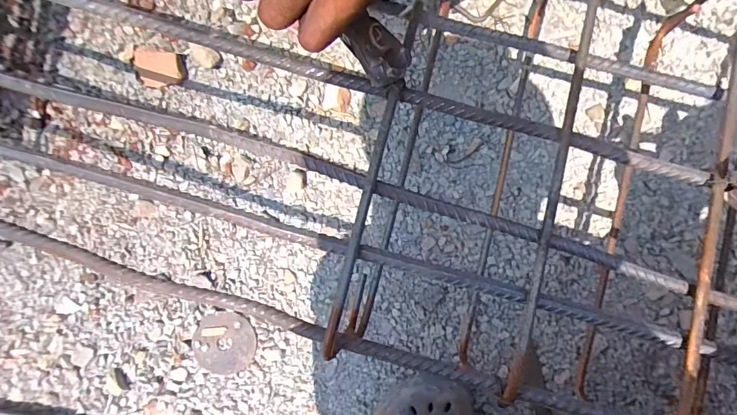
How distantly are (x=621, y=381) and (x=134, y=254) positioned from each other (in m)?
0.558

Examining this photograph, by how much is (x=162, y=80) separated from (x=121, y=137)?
77 millimetres

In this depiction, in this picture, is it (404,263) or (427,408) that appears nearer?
(404,263)

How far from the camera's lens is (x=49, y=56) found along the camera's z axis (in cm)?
47.2

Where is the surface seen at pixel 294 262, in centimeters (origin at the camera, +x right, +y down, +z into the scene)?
(-8.1, 6.1, 47.4)

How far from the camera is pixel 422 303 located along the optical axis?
18.73 inches

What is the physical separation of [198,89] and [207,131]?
23.2cm

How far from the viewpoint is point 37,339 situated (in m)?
0.470

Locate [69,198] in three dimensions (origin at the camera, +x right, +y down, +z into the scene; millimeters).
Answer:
(-330, -10, 474)

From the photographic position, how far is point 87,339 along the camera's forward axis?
1.528 feet

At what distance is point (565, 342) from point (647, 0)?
1.283 feet

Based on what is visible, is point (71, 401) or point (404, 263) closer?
point (404, 263)

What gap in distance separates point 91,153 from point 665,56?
0.645m

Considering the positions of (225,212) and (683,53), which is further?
(683,53)

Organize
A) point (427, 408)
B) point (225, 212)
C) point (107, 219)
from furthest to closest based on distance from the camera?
point (107, 219)
point (427, 408)
point (225, 212)

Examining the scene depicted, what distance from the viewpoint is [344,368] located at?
47.5 centimetres

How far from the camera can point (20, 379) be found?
466mm

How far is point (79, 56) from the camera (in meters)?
0.473

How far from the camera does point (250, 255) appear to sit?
0.473 metres

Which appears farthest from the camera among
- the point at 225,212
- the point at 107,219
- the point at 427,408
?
the point at 107,219

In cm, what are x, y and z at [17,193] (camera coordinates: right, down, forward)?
(-38.4, -1.5, 47.0)

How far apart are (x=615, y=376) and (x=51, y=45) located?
72.0 centimetres

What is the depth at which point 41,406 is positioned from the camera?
0.464 m
